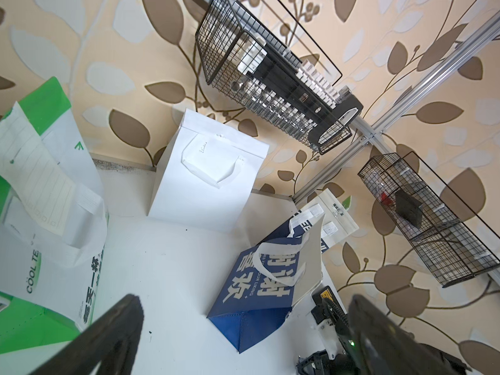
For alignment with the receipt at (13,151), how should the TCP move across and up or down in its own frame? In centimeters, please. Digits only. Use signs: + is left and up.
(20.7, 3.0)
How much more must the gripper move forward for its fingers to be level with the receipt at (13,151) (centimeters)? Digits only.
11.9
